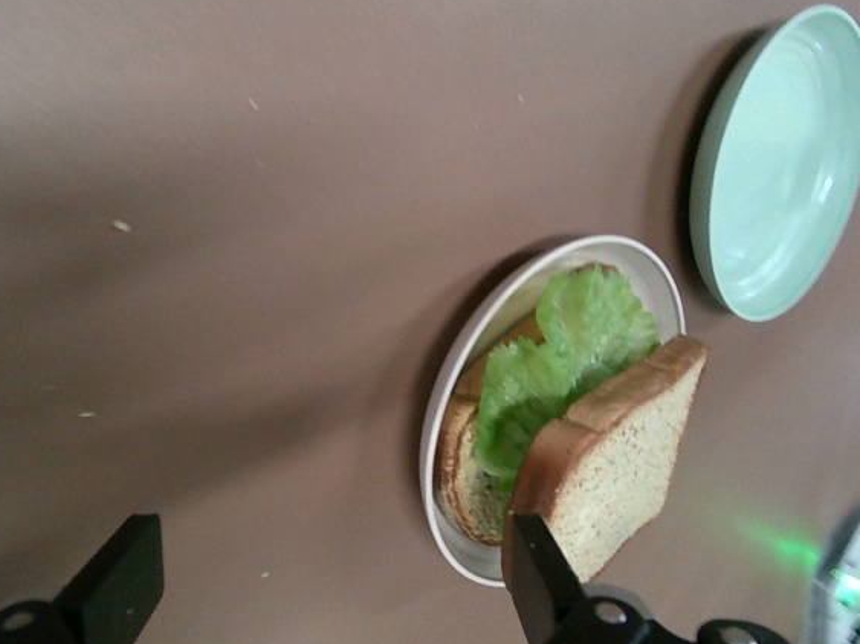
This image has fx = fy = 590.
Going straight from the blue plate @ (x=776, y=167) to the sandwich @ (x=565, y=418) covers two hundred seventy-one millimetres.
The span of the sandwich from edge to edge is one hundred forty-five millimetres.
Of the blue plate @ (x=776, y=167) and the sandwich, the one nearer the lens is the sandwich.
